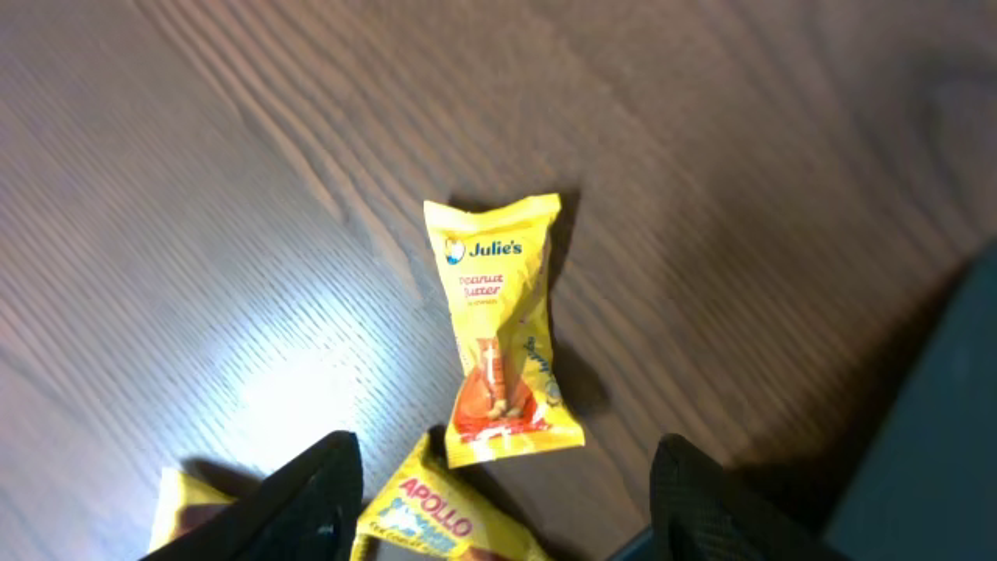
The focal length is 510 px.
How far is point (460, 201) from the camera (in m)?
0.255
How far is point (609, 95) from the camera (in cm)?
24.7
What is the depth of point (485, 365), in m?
0.221
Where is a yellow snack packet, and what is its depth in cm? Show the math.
Pixel: (510, 419)
Edge pixels: (493, 211), (516, 454)
Span in pixels = sqrt((516 - 493)^2 + (454 - 211)^2) = 244 px
True span ≈ 11.1 cm
Depth = focal length * true span / span in pixels = 510 * 11.1 / 244 = 23.2 cm
